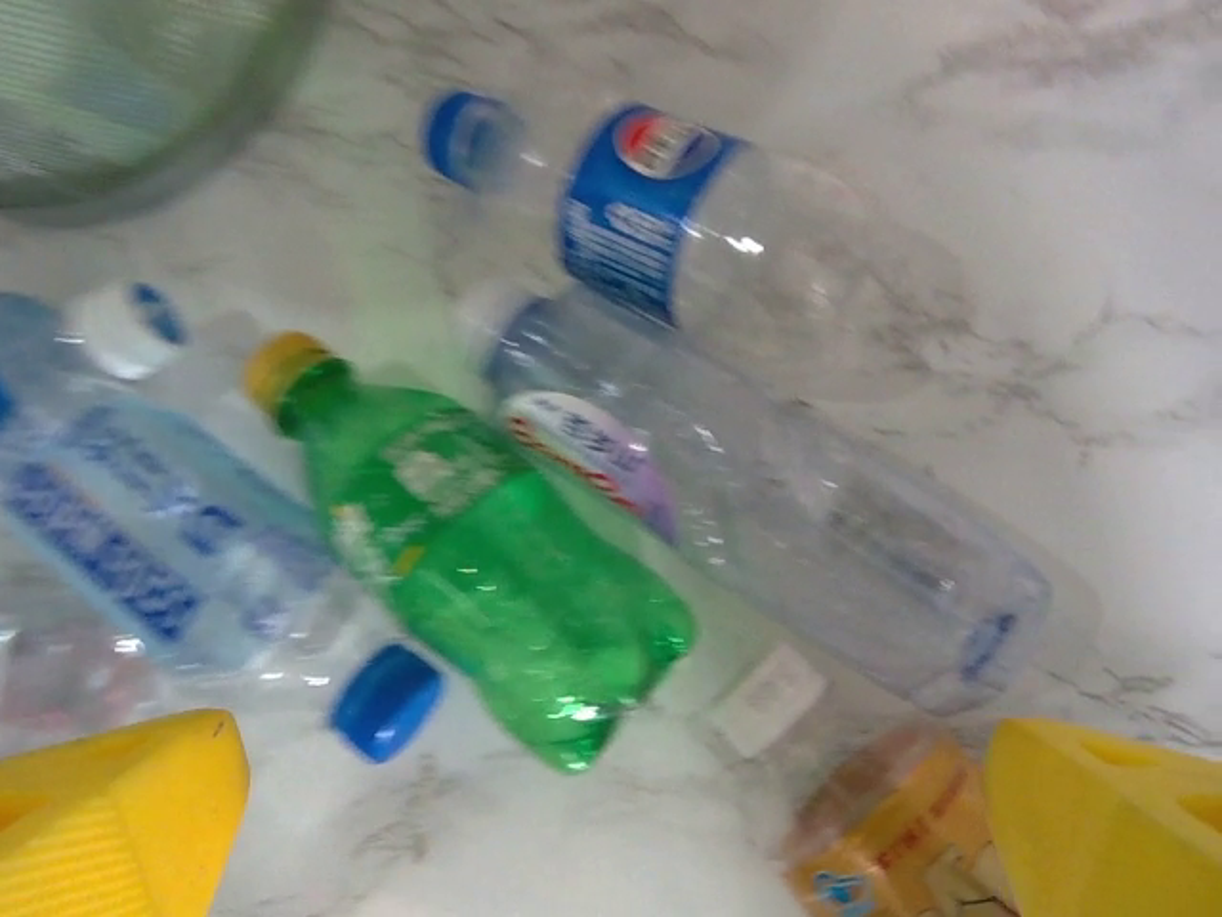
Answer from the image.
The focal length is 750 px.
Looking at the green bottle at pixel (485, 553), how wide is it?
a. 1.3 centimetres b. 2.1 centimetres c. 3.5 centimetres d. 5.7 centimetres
d. 5.7 centimetres
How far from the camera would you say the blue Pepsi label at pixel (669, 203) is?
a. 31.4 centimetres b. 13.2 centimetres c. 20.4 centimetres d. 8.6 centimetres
c. 20.4 centimetres
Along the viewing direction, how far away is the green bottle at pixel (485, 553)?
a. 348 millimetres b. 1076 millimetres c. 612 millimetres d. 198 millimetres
d. 198 millimetres
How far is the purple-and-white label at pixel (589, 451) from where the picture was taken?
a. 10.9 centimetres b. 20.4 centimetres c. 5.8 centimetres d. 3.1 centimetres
b. 20.4 centimetres
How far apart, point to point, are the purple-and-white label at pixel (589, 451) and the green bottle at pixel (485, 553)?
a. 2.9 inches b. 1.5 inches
b. 1.5 inches
